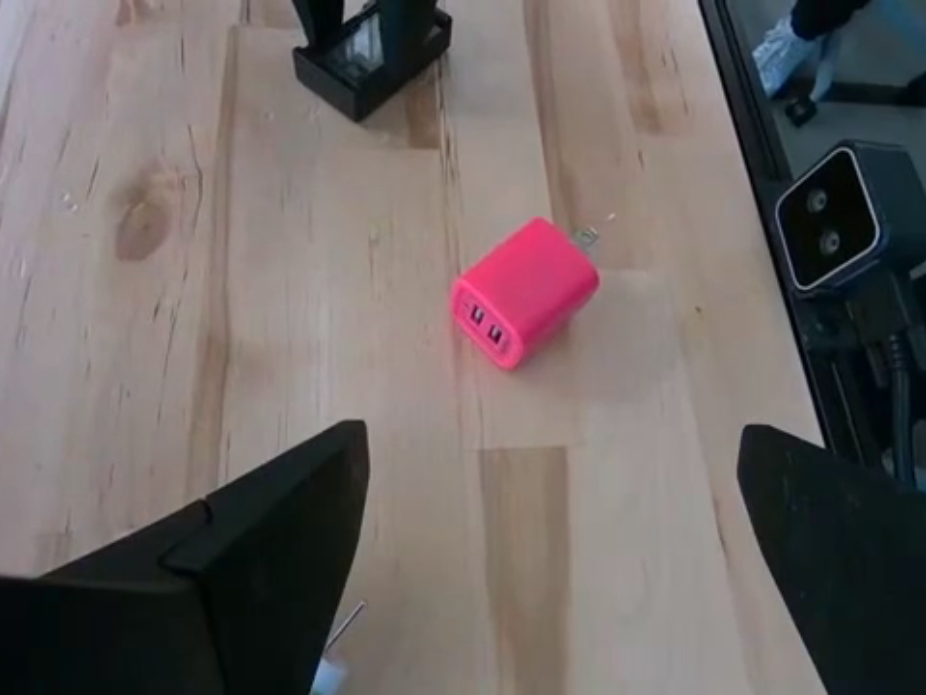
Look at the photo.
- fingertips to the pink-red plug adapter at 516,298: 0.100 metres
